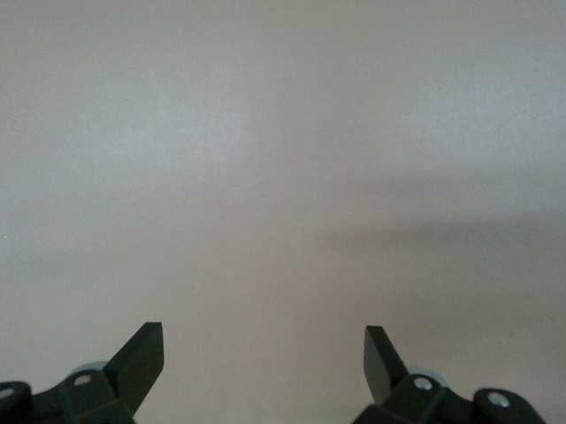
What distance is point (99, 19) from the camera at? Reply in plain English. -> In this image, the depth of point (99, 19) is roughly 0.56 meters.
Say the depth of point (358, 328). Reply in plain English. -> The estimated depth of point (358, 328) from the camera is 0.63 meters.
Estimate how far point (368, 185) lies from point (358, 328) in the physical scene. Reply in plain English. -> The estimated distance from point (368, 185) to point (358, 328) is 0.26 meters.
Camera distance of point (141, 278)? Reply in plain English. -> Seen from the camera, point (141, 278) lies at a depth of 0.63 meters.
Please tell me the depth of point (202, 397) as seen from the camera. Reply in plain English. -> The distance from the camera to point (202, 397) comes out to 0.66 meters.
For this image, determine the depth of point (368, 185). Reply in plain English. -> Point (368, 185) sits 0.59 meters from the camera.
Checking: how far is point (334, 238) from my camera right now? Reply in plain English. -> In this image, the depth of point (334, 238) is roughly 0.61 meters.
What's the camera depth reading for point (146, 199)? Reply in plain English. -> Point (146, 199) appears at a camera distance of 0.60 meters.
